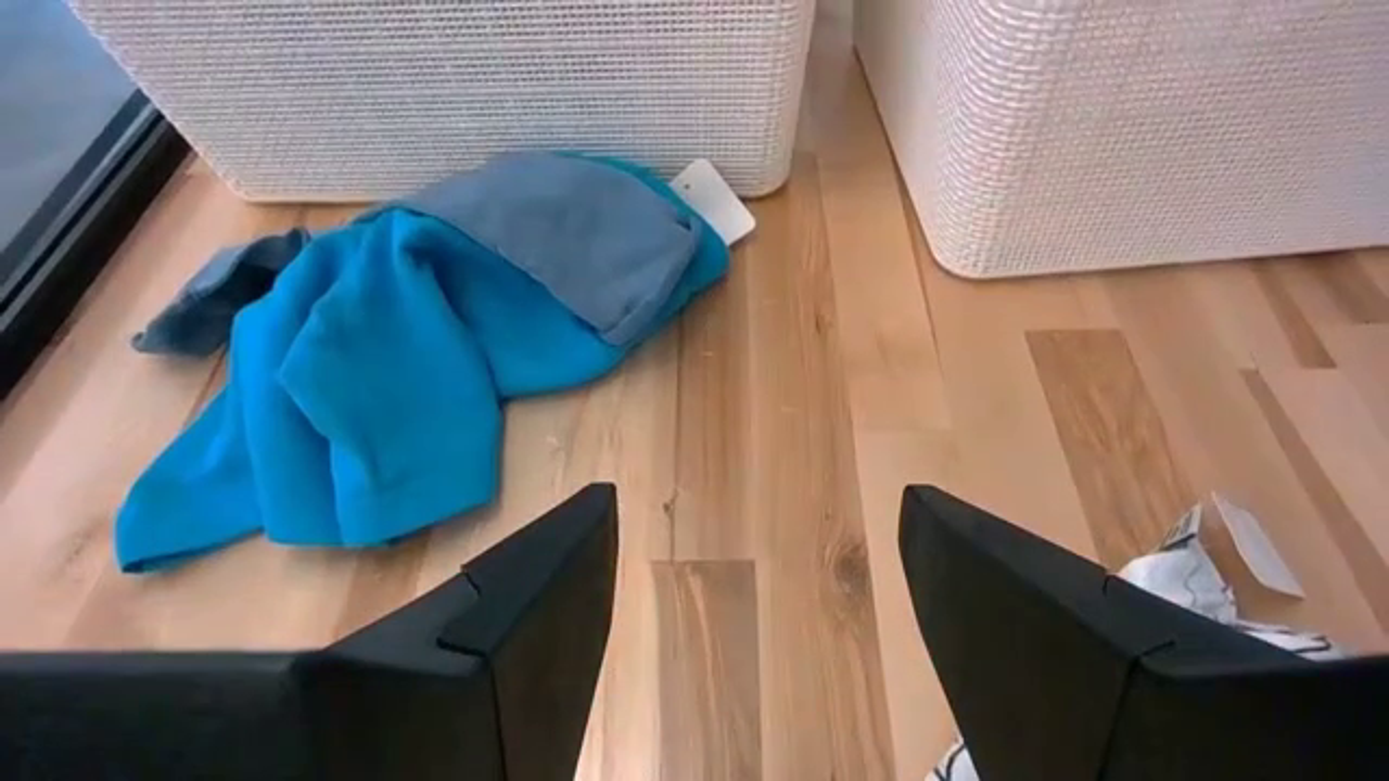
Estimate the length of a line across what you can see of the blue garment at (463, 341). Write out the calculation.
Physical span ≈ 26.6 cm
Edges: (164, 447), (727, 249)
Apparent span = √((727 - 164)² + (447 - 249)²) = 597 px
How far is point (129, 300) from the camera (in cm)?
37.1
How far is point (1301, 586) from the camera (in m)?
0.255
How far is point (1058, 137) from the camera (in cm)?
28.0
